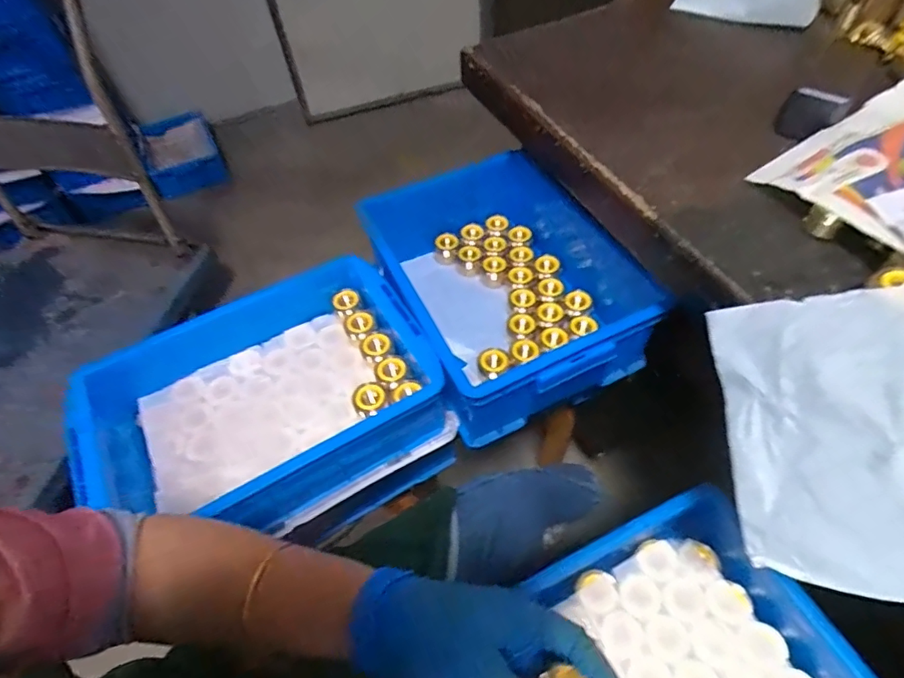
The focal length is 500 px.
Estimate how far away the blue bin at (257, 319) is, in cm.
56.1
